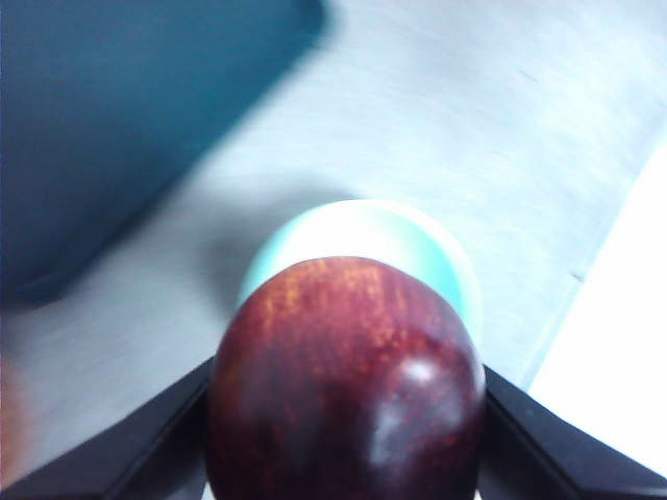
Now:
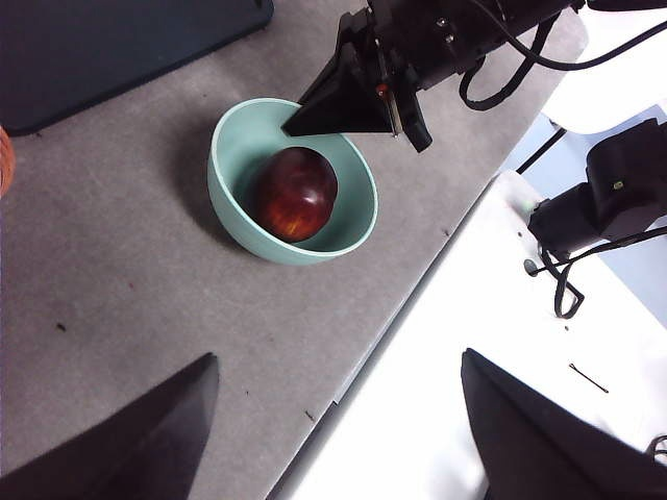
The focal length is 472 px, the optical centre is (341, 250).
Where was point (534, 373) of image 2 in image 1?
out of view
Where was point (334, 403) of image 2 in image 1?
out of view
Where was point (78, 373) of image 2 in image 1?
out of view
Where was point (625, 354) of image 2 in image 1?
out of view
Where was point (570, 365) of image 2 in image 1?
out of view
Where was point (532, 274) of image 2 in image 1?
out of view
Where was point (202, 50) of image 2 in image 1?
[238, 111]
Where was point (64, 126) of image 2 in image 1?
[93, 275]
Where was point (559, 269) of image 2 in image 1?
out of view
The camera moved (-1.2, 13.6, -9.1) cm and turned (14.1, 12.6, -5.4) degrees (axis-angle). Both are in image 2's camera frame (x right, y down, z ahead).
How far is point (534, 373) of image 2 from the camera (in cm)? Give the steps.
Same point in image 1: out of view, so can't triangulate
Depth ≈ 43.9 cm
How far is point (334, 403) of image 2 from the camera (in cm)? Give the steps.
Same point in image 1: out of view, so can't triangulate
Depth ≈ 33.2 cm
